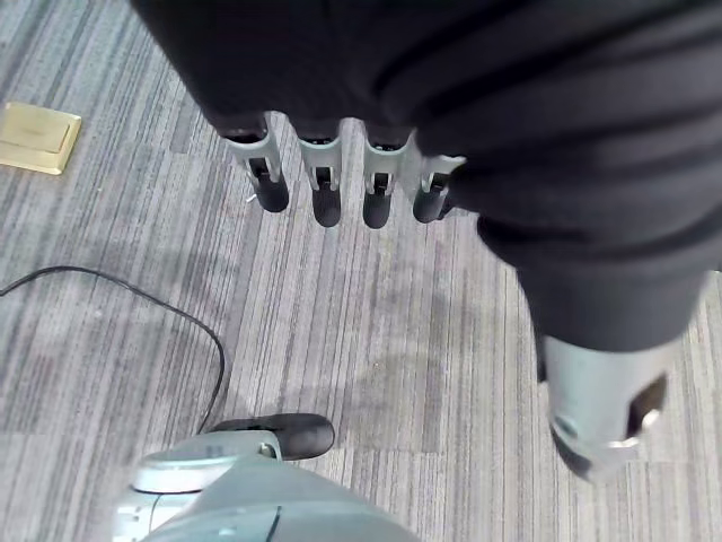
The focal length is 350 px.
The z-distance from the camera to the surface at (373, 208) is 7.4 inches.
The z-distance from the camera to the surface at (125, 215) is 22.5 inches.
The z-distance from the camera to the surface at (45, 23) is 23.9 inches.
The z-distance from the camera to the surface at (311, 36) is 2.4 inches.
